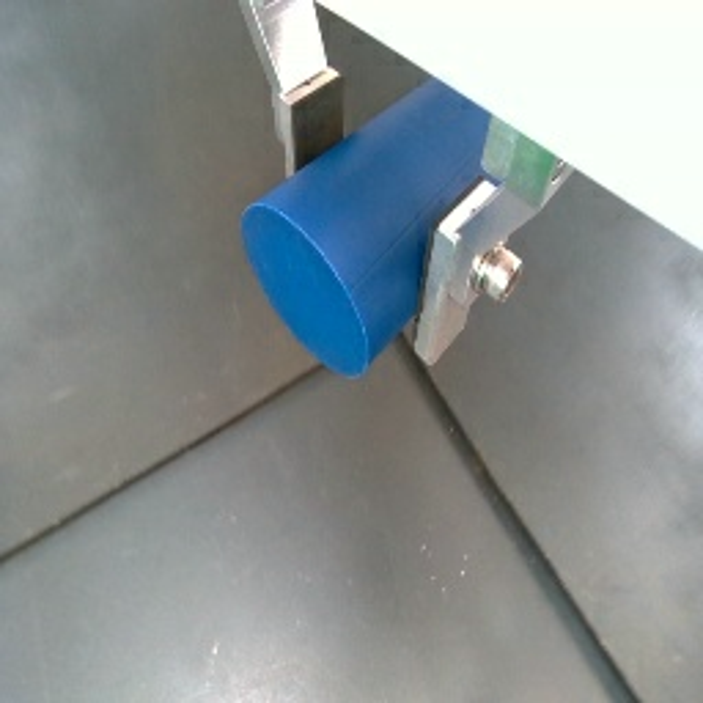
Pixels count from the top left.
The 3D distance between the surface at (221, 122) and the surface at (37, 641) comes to 0.232 m.
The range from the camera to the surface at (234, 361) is 0.271 m.
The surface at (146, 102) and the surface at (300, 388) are 0.157 m apart.
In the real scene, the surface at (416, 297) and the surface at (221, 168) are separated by 0.168 m, point to point.
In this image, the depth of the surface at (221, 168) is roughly 0.252 m.
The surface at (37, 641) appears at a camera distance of 0.222 m.
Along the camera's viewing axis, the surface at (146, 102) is 0.232 m out.
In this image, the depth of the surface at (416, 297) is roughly 0.131 m.
